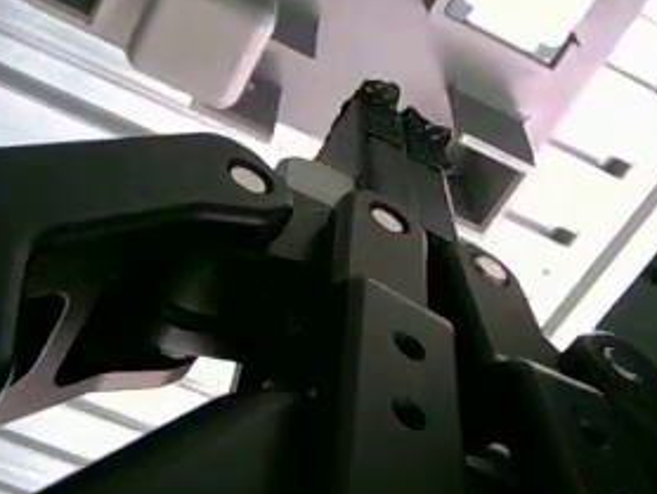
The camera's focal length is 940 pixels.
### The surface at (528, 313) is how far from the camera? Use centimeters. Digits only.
12.3

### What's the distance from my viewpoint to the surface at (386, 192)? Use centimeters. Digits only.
13.9

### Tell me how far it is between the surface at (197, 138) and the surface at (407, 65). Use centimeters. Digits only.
26.5

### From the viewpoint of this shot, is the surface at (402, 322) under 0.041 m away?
no

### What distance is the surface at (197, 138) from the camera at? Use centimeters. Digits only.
11.7

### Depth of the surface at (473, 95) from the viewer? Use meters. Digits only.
0.378

